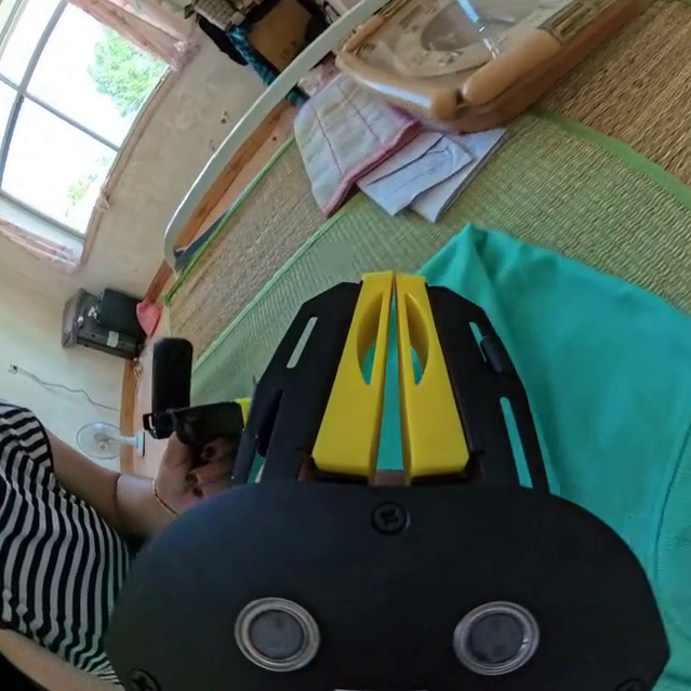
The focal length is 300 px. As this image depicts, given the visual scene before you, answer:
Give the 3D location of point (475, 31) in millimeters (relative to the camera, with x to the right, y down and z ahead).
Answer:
(161, -413, 234)

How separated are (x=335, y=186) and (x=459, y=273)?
24.8 cm

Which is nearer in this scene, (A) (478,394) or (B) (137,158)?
(A) (478,394)

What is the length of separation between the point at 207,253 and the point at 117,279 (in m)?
3.46

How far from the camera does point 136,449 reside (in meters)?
2.86

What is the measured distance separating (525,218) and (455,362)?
22.2cm

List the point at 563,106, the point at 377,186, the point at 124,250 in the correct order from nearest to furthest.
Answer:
the point at 563,106, the point at 377,186, the point at 124,250

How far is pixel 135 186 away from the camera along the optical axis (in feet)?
7.89

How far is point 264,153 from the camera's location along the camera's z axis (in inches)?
90.92

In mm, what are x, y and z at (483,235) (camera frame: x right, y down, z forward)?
(121, -94, 235)

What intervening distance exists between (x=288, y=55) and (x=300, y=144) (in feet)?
5.93

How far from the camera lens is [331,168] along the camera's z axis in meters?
0.40

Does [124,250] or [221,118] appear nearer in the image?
[221,118]

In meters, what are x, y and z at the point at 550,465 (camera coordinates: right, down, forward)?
(0.139, 0.092, 0.177)

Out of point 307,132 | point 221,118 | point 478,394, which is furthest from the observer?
point 221,118

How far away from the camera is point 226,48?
1435 mm

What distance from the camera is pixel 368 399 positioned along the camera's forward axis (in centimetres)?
7.6

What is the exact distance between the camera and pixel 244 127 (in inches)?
22.35

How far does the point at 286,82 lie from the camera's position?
500mm

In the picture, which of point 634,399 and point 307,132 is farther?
point 307,132

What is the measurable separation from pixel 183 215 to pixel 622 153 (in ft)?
2.99

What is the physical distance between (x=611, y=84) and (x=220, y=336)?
0.70m

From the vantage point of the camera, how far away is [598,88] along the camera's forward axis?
16.2 cm
